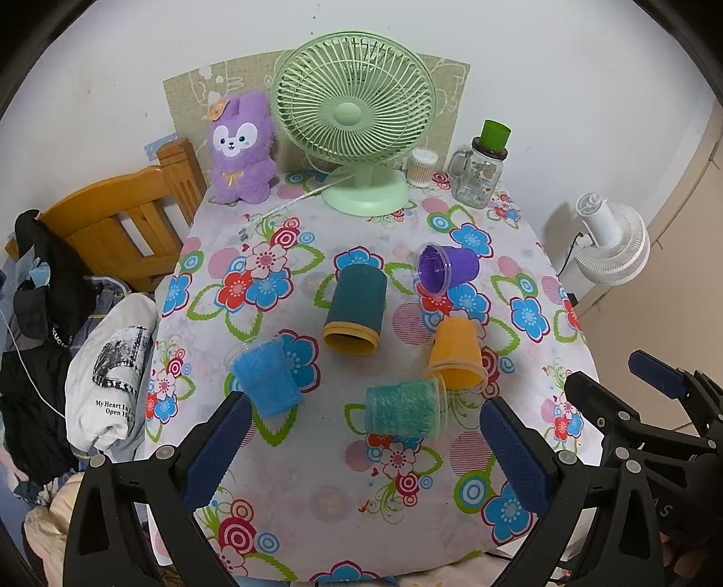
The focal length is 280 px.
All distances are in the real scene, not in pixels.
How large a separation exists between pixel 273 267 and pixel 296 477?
0.306 m

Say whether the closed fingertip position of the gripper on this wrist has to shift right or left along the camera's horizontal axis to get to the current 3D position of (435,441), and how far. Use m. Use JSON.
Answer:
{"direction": "right", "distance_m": 0.086}

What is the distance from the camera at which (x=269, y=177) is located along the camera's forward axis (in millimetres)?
464

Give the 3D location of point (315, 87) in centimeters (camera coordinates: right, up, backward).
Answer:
(-5.8, 27.3, -24.8)

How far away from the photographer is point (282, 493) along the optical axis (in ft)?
0.855

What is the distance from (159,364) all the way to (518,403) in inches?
20.20

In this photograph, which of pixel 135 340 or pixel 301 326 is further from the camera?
pixel 135 340

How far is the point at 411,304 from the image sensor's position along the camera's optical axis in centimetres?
39.5

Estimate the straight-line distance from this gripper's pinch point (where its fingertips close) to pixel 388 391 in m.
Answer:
0.157

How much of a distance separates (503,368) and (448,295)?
13.6 cm

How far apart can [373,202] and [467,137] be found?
30.0cm

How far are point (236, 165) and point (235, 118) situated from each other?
9.6 centimetres

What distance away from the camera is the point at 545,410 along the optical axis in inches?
12.67

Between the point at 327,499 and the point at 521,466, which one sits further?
the point at 327,499

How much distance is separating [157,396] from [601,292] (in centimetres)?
170.3

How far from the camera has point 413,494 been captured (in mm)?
269

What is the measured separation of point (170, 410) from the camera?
29.2 centimetres

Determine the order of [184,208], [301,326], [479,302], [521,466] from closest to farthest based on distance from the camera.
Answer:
[521,466] < [301,326] < [479,302] < [184,208]

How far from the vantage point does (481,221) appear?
19.83 inches

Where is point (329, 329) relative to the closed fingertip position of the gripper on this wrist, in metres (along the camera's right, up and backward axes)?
(-0.039, 0.017, -0.185)

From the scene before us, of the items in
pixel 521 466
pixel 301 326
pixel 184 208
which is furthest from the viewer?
pixel 184 208

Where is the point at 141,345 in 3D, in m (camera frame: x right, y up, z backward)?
(-0.478, -0.066, -0.452)

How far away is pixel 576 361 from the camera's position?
36.1 centimetres

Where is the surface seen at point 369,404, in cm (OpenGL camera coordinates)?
(0.6, -9.4, -28.0)

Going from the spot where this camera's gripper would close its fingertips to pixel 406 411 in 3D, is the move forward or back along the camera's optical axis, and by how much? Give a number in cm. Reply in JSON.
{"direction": "forward", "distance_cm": 13.5}

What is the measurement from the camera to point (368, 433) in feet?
1.000

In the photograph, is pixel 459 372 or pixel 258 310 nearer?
pixel 459 372
